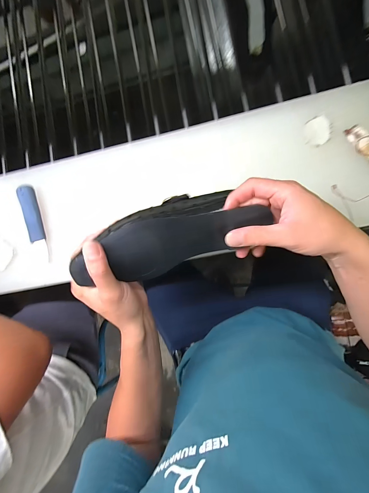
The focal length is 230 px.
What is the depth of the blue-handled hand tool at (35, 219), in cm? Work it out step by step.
Opposite edges: (26, 184), (48, 261)
Actual span across the view ≈ 15.6 cm
Apparent span = √((48 - 26)² + (261 - 184)²) = 80 px
Depth = focal length · actual span / apparent span = 230 · 15.6 / 80 = 44.9 cm
